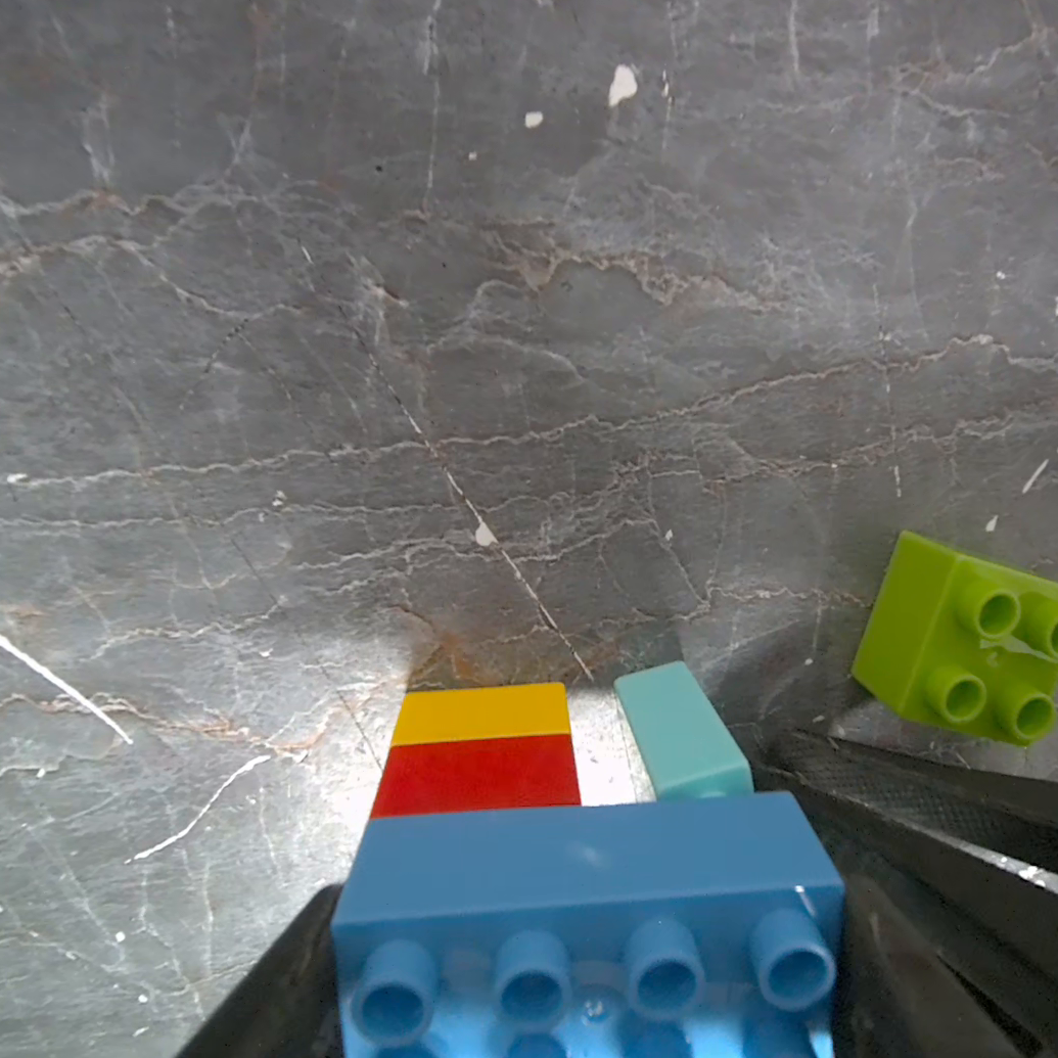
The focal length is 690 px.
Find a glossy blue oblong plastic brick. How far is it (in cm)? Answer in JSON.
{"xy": [476, 886], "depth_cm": 8.2}
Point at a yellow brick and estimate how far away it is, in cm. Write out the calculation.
Position in the image: (510, 711)
Opposite edges: (399, 720), (566, 707)
Size in pixels = √((566 − 399)² + (720 − 707)²) = 168 px
Physical size ≈ 3.0 cm
Depth = focal length × physical size / size in pixels = 690 × 3.0 / 168 = 12.3 cm
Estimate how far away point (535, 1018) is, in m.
0.077
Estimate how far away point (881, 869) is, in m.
0.109
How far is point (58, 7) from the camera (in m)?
0.103
